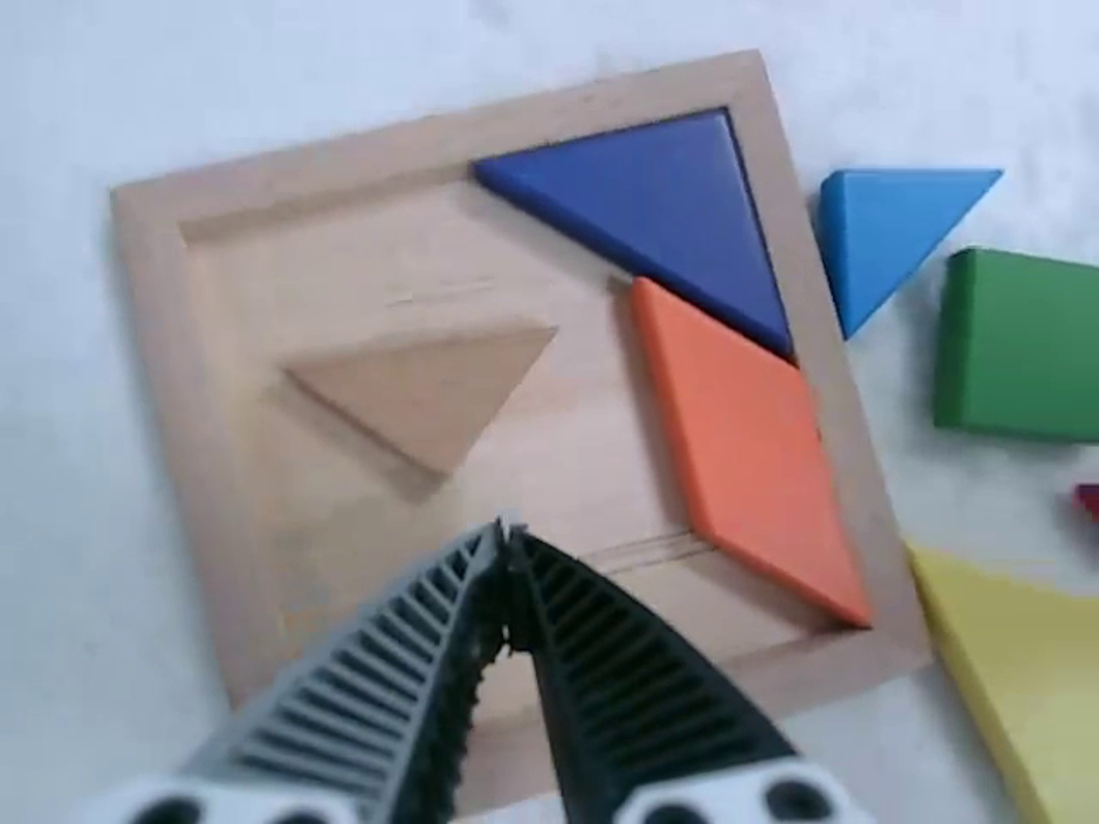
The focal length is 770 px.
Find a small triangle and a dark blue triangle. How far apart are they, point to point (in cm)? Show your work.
Small triangle: at (430, 385), depth ≈ 14.2 cm
Dark blue triangle: at (653, 196), depth ≈ 14.1 cm
Gap across the image ≈ 5.3 cm
Depth gap = 14.2 − 14.1 = 0.1 cm
Total distance = √(gap across the image² + depth gap²) = √(5.3² + 0.1²) = 5.3 cm
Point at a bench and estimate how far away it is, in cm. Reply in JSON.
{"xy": [67, 105], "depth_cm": 14.2}
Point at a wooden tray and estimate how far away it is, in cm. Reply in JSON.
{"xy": [163, 395], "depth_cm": 13.6}
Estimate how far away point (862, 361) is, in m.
0.153
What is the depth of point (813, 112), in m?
0.157
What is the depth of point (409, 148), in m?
0.138
